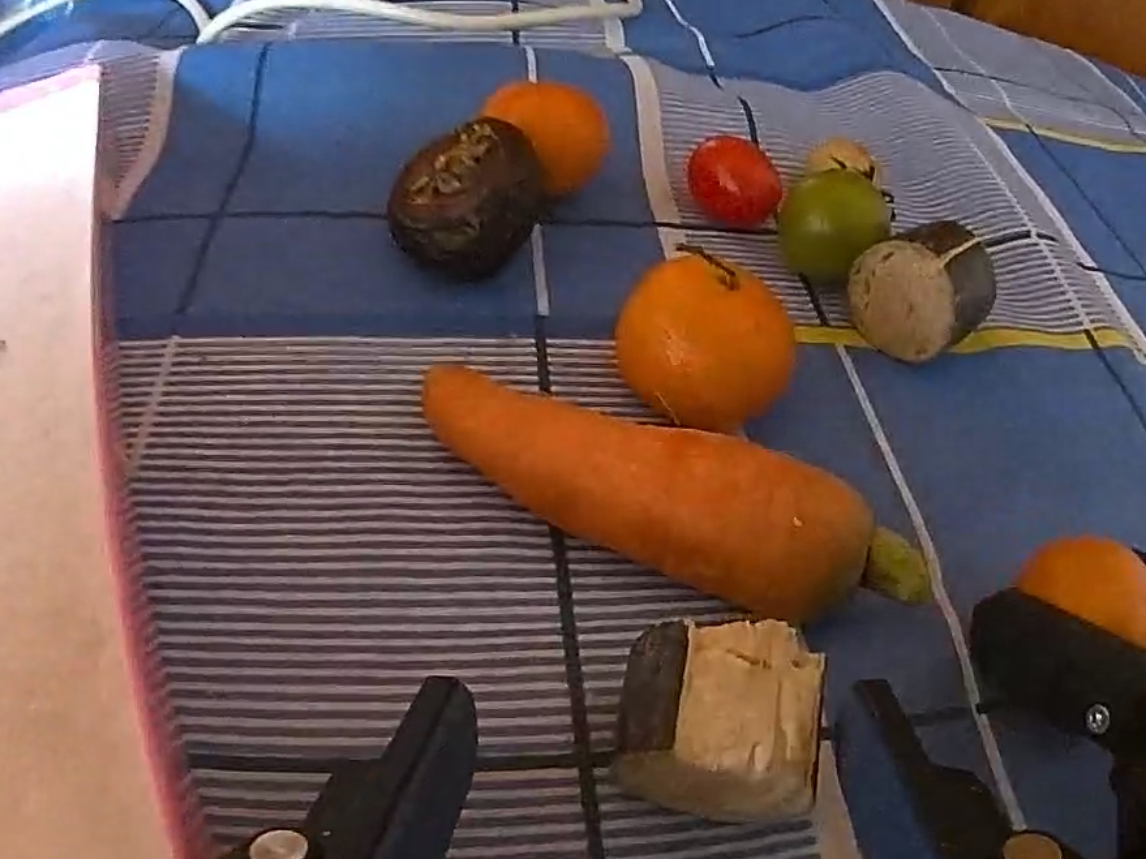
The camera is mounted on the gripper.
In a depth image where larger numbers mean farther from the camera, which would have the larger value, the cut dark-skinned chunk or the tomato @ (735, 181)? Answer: the tomato
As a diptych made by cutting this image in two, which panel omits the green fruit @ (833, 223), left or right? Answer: left
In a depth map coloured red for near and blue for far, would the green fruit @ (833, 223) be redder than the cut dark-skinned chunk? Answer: no
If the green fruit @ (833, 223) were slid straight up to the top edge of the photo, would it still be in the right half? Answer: yes
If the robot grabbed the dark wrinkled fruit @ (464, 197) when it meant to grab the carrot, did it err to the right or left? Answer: left
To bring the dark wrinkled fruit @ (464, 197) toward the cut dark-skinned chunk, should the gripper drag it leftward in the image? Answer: no
